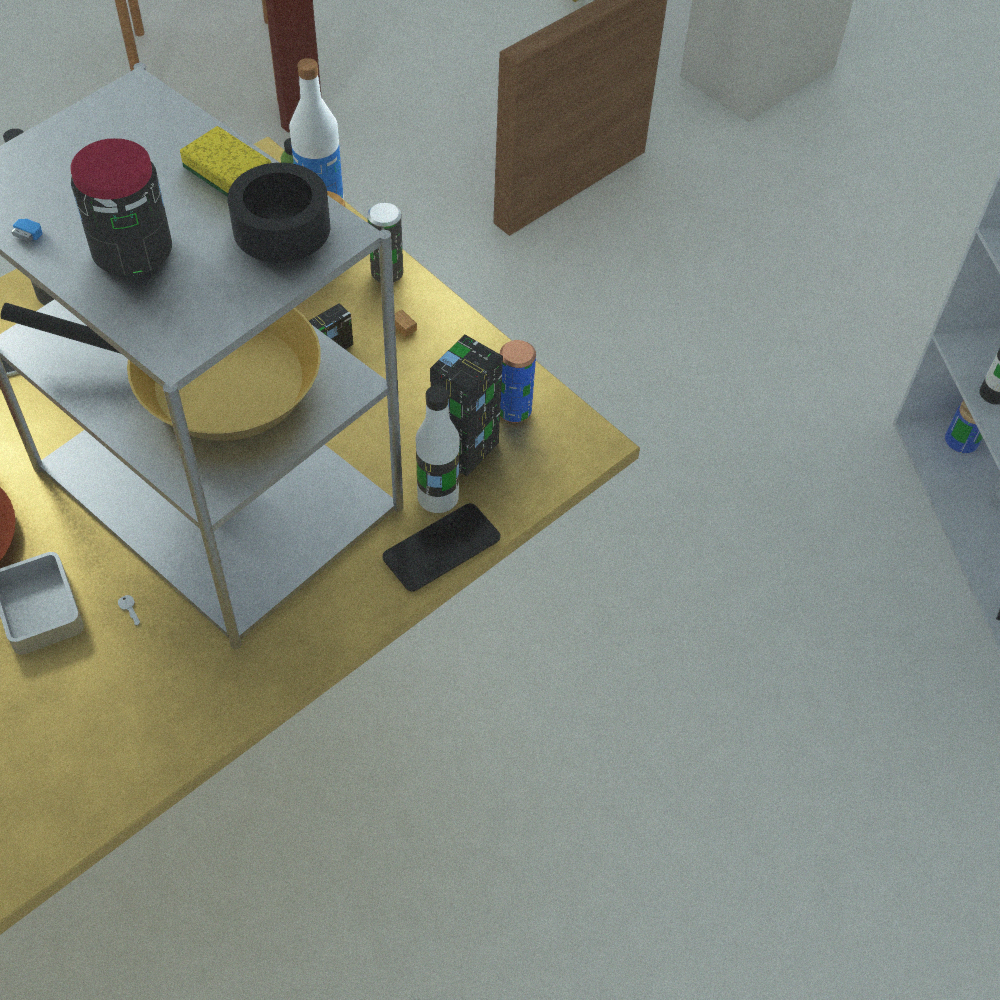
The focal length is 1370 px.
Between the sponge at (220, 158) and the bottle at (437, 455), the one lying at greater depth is the bottle.
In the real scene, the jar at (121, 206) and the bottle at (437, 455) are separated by 0.60 m, point to point.
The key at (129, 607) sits 1.86 m from the camera.
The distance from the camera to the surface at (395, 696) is 2.80 m.
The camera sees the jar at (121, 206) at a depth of 1.41 m.
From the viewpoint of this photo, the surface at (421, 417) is 2.08 m away.
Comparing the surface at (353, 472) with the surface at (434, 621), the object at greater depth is the surface at (434, 621).
